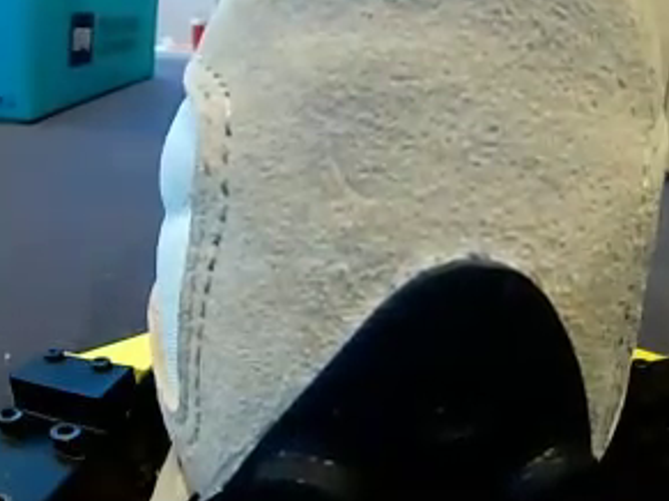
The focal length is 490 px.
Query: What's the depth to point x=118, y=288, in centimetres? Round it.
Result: Approx. 18 centimetres.
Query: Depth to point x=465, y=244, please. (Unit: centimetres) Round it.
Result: Approx. 6 centimetres.
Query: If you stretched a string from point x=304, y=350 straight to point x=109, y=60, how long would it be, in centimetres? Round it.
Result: Approx. 58 centimetres.
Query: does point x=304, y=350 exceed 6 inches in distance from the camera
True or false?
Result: False.
